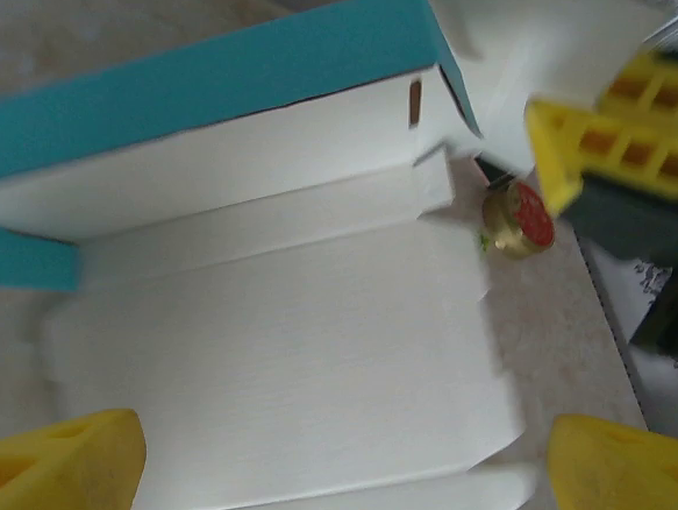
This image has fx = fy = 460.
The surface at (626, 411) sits 62.1 cm from the camera.
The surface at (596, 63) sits 13.8 cm from the camera.
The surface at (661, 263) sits 15.4 cm from the camera.
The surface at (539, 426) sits 49.9 cm from the camera.
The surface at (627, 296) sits 73.4 cm from the camera.
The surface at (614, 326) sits 71.9 cm from the camera.
